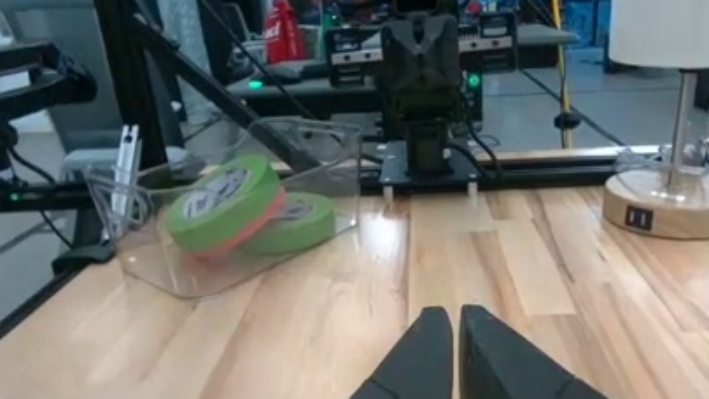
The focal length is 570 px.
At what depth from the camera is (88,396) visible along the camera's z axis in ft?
1.301

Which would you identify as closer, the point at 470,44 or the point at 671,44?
the point at 671,44

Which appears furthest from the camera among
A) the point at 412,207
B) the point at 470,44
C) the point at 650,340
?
the point at 412,207

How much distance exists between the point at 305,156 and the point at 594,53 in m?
5.367

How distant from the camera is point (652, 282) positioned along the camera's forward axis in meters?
0.466

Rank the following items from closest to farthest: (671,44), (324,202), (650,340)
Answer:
(650,340) → (671,44) → (324,202)

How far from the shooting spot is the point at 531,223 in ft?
2.003

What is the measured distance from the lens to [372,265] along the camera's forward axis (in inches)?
21.75

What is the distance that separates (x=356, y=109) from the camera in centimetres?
127.1

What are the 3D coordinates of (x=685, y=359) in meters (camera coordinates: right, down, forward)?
(0.227, 0.109, 0.364)

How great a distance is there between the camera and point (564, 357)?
382mm

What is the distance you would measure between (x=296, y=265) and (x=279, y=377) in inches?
7.21

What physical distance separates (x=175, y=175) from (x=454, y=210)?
323mm

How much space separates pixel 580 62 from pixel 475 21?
5304 mm

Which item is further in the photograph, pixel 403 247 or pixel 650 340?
pixel 403 247

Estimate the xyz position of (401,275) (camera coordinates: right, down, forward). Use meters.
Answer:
(0.045, 0.071, 0.522)

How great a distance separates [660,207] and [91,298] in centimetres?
55.4

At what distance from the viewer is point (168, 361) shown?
0.428 meters

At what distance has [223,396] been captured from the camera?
1.250 feet

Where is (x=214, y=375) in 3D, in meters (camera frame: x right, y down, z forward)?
(-0.099, 0.125, 0.406)

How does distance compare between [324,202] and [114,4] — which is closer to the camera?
[324,202]

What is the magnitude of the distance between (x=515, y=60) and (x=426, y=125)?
178 millimetres

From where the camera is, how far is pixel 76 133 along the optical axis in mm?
1738
